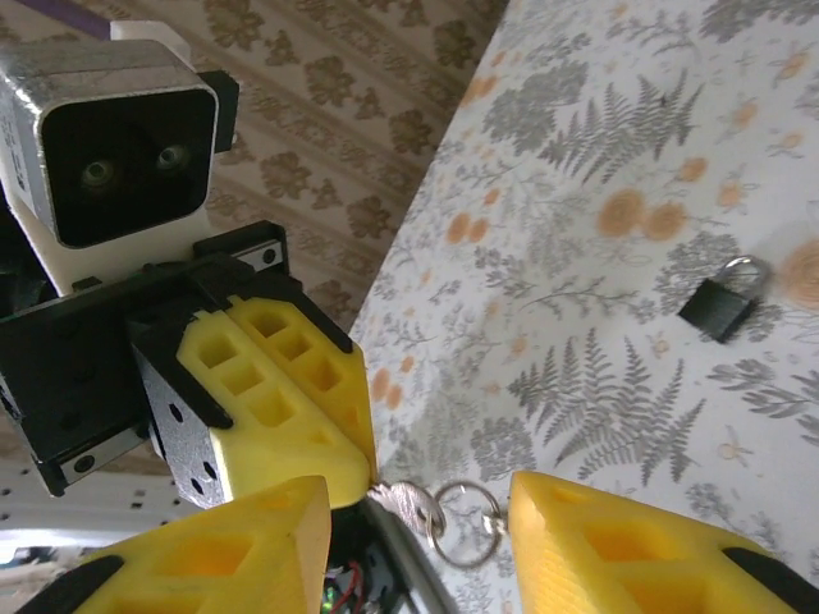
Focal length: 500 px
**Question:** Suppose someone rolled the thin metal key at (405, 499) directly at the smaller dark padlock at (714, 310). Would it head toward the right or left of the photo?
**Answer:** Right

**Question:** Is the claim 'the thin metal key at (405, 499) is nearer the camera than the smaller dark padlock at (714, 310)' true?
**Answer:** Yes

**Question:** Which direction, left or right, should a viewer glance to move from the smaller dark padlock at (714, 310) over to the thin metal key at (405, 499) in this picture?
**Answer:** Left

